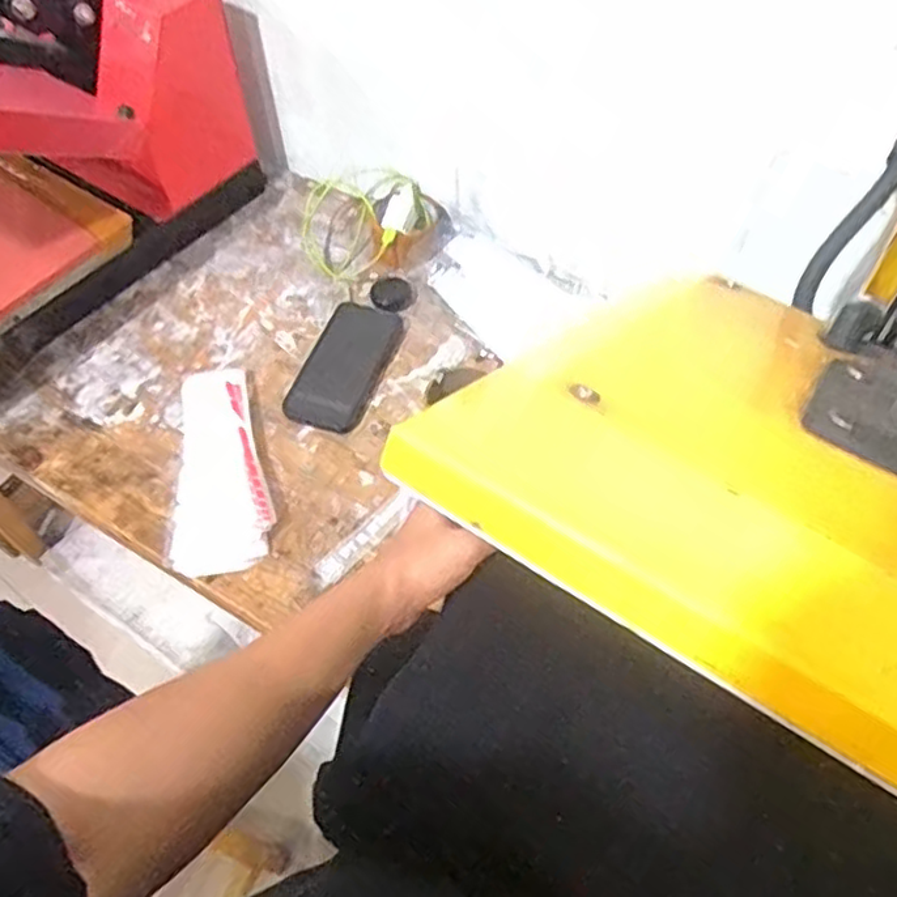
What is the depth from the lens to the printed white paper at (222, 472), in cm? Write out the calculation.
Edge pixels: (235, 369), (218, 575)
True span across the view ≈ 21.0 cm
Apparent span = √((235 - 218)² + (575 - 369)²) = 207 px
Focal length ≈ 780 px
Distance = focal length · true span / apparent span = 780 · 21.0 / 207 = 79.1 cm
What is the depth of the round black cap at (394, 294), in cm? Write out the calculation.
Edge pixels: (368, 294), (415, 294)
True span across the view ≈ 5.5 cm
Apparent span = 415 - 368 = 47 px
Distance = focal length · true span / apparent span = 780 · 5.5 / 47 = 91.3 cm
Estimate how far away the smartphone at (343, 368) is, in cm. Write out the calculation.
Edge pixels: (374, 307), (312, 427)
True span across the view ≈ 15.1 cm
Apparent span = √((374 - 312)² + (427 - 307)²) = 135 px
Distance = focal length · true span / apparent span = 780 · 15.1 / 135 = 87.2 cm
